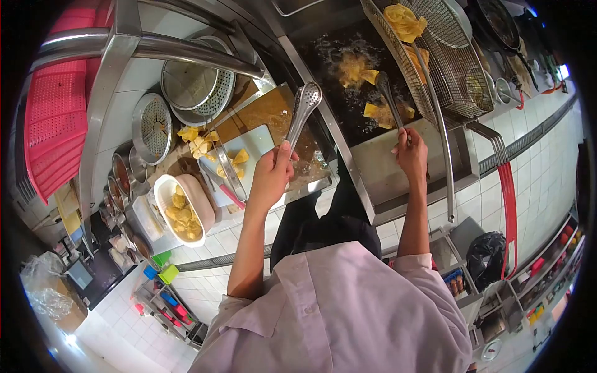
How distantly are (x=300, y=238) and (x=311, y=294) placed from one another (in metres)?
0.253

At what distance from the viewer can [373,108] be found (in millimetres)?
526

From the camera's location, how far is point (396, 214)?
534 mm

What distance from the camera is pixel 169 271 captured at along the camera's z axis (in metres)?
2.360

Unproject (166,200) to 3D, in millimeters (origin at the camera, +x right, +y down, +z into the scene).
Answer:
(-531, 56, 630)

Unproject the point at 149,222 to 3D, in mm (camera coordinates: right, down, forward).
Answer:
(-736, 177, 713)

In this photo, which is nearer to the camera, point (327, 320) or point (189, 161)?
point (327, 320)

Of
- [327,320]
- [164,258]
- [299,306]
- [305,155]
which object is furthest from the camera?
[164,258]

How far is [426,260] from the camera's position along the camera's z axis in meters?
0.336

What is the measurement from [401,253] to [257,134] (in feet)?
1.596

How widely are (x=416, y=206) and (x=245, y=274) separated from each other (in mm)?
393

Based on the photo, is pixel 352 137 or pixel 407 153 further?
pixel 352 137

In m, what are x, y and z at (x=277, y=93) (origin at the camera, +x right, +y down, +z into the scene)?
(-0.056, -0.245, 0.458)

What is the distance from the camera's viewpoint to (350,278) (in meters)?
0.276

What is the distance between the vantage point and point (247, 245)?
336mm

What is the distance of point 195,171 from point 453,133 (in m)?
0.878

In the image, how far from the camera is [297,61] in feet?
1.372

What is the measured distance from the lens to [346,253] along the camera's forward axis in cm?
33.4

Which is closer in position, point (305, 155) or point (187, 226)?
point (305, 155)

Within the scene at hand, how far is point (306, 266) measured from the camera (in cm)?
32.7

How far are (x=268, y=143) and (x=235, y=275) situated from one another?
34.3cm

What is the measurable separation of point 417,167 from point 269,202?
0.330 m

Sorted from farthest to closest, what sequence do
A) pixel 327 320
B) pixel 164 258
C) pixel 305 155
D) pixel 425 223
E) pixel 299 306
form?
pixel 164 258
pixel 305 155
pixel 425 223
pixel 299 306
pixel 327 320
